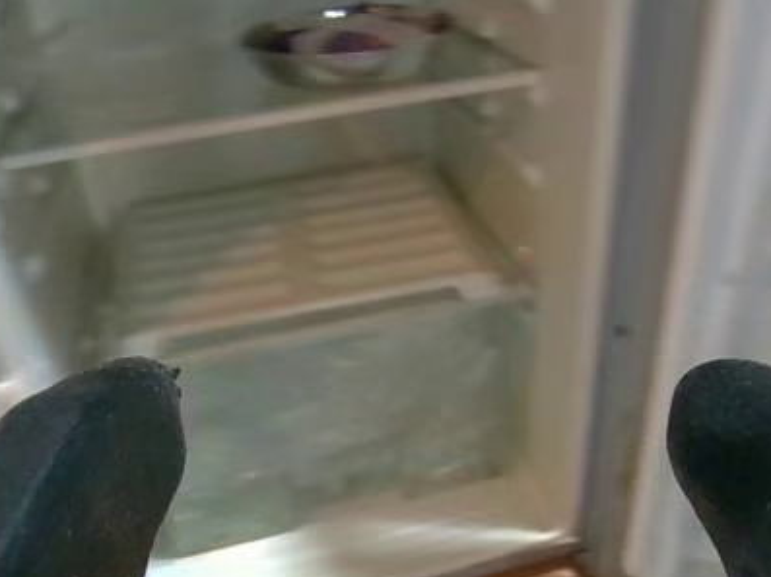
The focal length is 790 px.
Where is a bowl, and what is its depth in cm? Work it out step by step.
Position in the image: (364, 43)
Edge pixels: (252, 57), (438, 35)
Apparent size = sqrt((438 - 252)^2 + (57 - 35)^2) = 187 px
Real size: about 13.9 cm
Distance from the camera = focal length * real size / apparent size = 790 * 13.9 / 187 = 58.7 cm
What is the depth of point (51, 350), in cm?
58.5
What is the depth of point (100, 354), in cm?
62.5
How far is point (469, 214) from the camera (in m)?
0.729
